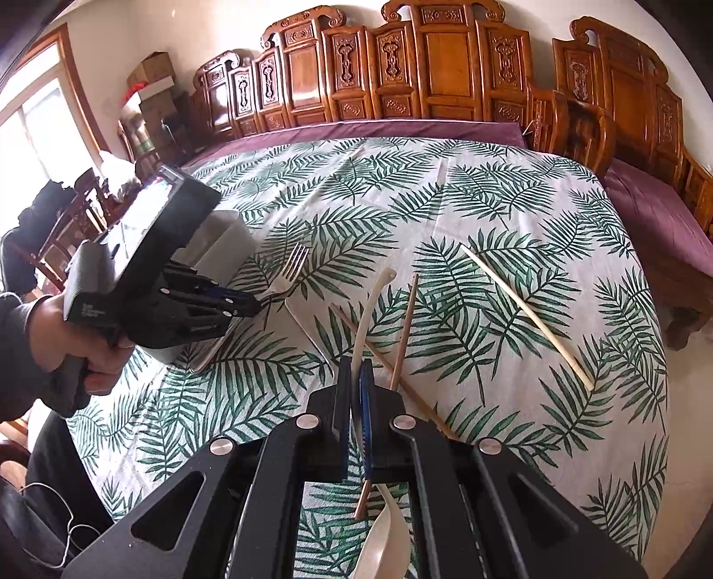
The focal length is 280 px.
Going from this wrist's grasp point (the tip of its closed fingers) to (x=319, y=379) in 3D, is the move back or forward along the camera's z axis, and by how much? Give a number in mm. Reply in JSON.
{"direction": "forward", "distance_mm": 83}

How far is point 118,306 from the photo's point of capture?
4.32 inches

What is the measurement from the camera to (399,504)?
141mm

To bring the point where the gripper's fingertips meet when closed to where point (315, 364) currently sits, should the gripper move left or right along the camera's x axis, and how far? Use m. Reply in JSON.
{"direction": "left", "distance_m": 0.033}

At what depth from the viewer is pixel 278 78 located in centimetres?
105.5

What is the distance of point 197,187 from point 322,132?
1.083 metres

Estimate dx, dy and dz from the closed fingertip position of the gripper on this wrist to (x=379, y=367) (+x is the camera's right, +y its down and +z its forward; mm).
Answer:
(18, 16, 80)

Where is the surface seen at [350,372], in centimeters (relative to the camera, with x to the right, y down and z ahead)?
(-0.2, 3.1, 11.6)

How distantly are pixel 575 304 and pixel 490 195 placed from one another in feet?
0.645

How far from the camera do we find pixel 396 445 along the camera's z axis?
7.5cm

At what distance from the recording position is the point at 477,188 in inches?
13.46

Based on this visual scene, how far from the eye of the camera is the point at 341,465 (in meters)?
0.068

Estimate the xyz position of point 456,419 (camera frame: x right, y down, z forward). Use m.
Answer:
(0.072, 0.084, 0.171)

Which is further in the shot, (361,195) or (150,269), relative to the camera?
(361,195)

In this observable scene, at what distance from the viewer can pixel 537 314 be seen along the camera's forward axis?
20.6 centimetres

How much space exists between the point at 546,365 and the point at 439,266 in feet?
0.460

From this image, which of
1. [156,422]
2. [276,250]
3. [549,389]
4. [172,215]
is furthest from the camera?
[276,250]

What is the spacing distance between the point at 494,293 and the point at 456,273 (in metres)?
0.043

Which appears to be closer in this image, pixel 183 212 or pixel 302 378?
pixel 183 212

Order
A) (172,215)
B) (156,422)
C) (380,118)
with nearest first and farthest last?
1. (172,215)
2. (156,422)
3. (380,118)

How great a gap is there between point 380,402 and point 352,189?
0.360 meters

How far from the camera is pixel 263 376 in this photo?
222 millimetres

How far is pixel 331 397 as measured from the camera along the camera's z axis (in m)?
0.099

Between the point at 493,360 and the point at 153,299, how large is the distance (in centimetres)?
24.0

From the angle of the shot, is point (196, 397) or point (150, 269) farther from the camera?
point (196, 397)

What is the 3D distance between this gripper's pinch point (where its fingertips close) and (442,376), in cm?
9.4

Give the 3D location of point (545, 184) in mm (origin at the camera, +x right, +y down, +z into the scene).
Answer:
(304, -186, 331)
